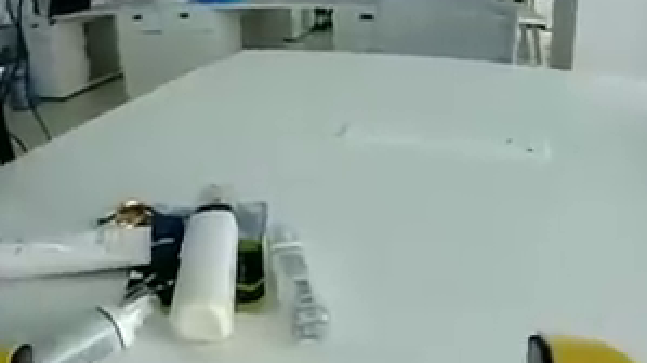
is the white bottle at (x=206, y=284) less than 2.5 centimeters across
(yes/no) No.
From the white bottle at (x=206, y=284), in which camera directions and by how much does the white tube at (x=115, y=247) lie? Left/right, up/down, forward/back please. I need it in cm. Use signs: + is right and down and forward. [-9.6, -0.3, 8.4]
